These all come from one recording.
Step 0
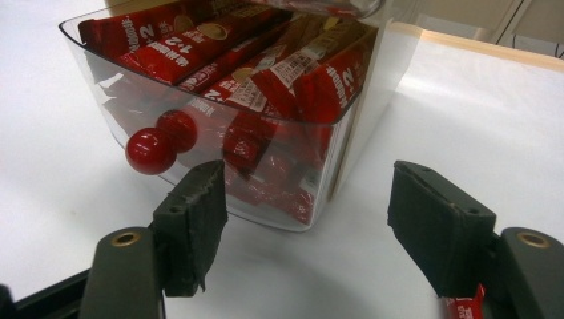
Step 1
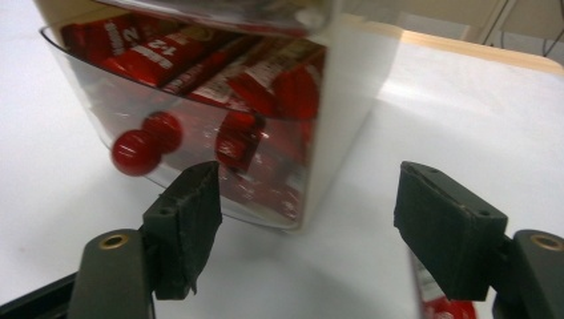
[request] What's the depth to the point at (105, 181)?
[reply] about 165 millimeters
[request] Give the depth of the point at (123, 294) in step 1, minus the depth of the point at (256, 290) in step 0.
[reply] -78 millimeters
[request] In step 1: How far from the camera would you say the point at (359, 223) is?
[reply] about 151 millimeters
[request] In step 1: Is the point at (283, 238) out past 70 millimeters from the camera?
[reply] yes
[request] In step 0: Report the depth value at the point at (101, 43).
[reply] about 123 millimeters
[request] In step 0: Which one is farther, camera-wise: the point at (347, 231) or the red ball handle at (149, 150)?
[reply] the point at (347, 231)
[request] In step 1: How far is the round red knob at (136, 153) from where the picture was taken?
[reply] about 101 millimeters
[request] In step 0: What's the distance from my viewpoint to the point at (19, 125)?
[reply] about 192 millimeters
